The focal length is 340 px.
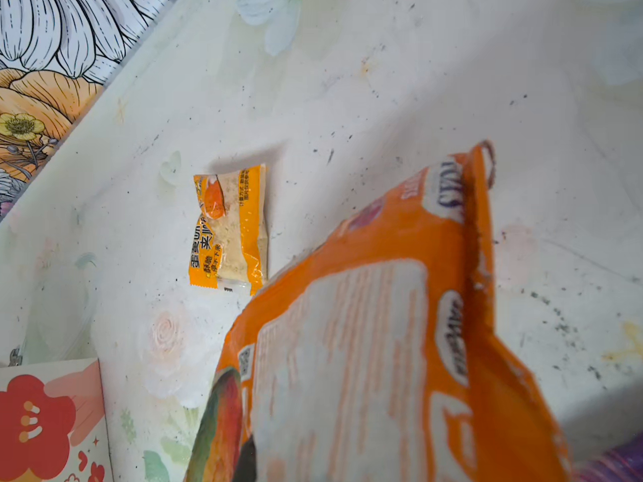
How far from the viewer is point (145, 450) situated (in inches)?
11.89

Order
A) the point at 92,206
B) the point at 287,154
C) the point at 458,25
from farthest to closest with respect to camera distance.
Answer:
the point at 92,206 > the point at 287,154 > the point at 458,25

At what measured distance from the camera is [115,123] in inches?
15.69

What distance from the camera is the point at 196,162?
1.060ft

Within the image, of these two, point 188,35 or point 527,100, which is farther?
point 188,35

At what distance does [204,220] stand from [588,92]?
0.246 meters

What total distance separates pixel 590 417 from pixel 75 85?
2.010 ft

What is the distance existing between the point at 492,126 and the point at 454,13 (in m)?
0.074

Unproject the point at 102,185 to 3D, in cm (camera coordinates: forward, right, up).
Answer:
(39.6, -28.2, 6.7)

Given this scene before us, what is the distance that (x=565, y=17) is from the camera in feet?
0.694

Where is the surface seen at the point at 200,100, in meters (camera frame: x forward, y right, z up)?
(0.332, -0.123, 0.131)

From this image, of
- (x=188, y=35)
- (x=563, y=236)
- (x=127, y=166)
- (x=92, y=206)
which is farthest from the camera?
(x=92, y=206)

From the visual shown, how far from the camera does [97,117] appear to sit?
0.422 m

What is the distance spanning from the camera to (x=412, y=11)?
24.8 cm

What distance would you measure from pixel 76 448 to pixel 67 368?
0.252 ft

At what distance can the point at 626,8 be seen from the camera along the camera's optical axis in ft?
0.662

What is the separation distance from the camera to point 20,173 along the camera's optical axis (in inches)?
20.77

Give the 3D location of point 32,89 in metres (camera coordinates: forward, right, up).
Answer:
(0.417, -0.399, 0.198)

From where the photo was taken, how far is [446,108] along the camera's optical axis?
0.754 ft

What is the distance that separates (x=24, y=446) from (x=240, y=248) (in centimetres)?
24.5

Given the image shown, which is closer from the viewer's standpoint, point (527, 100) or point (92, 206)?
point (527, 100)

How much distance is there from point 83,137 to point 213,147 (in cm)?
26.4

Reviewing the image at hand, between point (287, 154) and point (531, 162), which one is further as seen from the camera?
point (287, 154)
